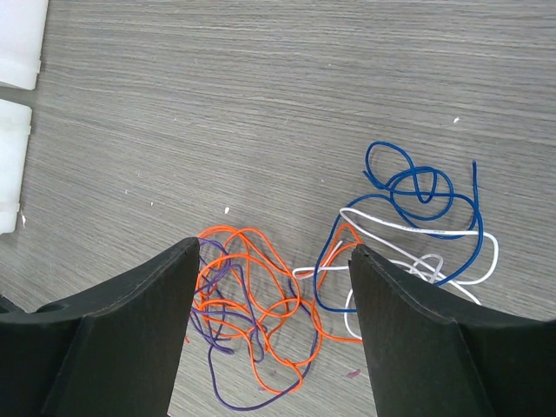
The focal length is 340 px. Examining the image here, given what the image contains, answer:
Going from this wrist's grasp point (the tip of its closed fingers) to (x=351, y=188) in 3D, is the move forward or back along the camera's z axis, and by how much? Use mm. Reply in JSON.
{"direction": "forward", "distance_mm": 82}

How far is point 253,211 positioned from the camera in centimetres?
26.2

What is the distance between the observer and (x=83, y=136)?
34.6 cm

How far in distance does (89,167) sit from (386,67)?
293mm

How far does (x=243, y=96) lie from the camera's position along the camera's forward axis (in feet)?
0.88

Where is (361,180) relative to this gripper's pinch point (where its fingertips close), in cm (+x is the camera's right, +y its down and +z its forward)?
(5.8, -3.7, 7.9)

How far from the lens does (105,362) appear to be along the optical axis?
2.80 inches

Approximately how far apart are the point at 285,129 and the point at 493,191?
0.14 meters

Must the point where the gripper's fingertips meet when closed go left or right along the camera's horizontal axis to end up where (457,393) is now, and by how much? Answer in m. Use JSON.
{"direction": "right", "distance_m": 0.037}

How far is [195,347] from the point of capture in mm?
284

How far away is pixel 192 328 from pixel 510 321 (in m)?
0.26

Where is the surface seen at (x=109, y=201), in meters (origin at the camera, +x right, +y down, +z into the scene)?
(-0.165, -0.007, 0.329)

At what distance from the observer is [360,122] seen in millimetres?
229

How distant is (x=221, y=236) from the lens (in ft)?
0.90

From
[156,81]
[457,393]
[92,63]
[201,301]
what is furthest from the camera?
[92,63]

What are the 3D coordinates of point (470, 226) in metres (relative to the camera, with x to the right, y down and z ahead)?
(0.113, 0.011, 0.200)

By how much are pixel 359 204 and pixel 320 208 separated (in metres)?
0.03

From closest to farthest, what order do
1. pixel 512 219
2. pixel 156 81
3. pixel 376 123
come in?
pixel 512 219
pixel 376 123
pixel 156 81

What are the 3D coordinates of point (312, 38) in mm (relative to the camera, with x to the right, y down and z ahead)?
(24, -123, 244)

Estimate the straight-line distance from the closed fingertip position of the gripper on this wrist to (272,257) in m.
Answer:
0.11

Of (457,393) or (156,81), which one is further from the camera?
(156,81)

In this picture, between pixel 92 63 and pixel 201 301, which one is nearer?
pixel 201 301

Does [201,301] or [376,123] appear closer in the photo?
[376,123]

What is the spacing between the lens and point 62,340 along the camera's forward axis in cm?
5.7

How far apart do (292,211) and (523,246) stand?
5.61 inches

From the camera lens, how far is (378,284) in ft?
0.35
